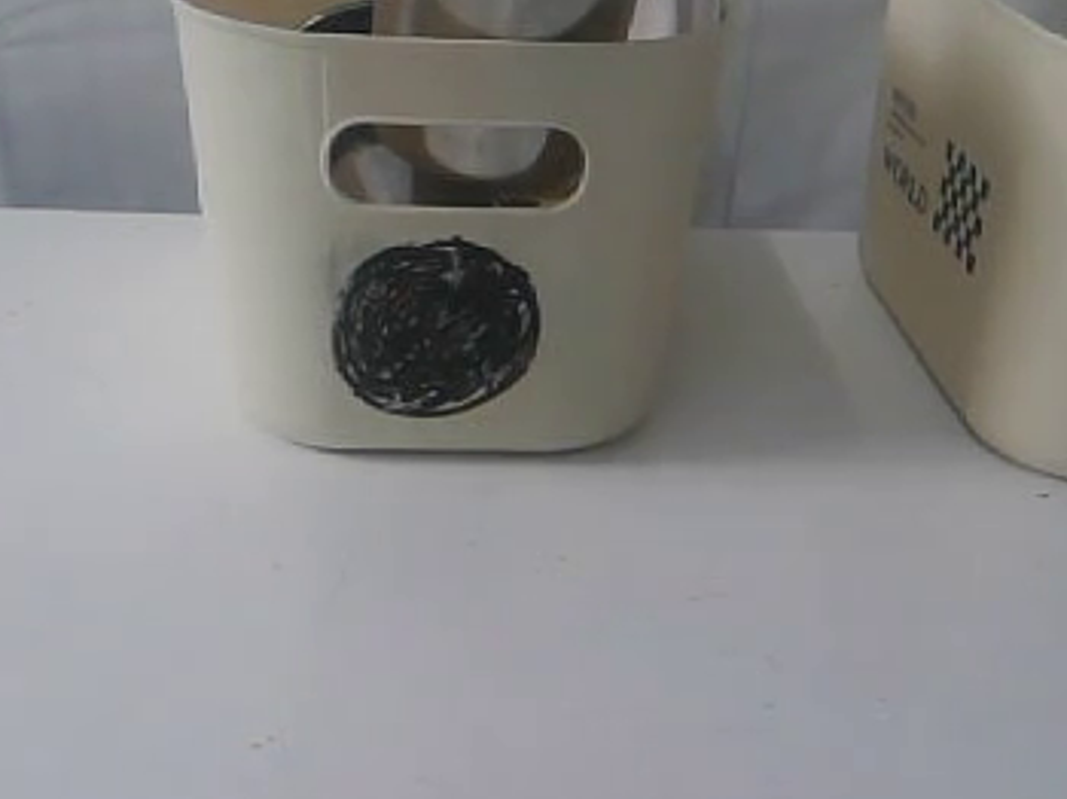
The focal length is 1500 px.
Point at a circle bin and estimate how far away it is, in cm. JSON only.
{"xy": [397, 327], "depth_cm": 47.9}
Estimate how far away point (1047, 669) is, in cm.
43.3
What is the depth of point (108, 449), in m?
0.52
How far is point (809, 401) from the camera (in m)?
0.56
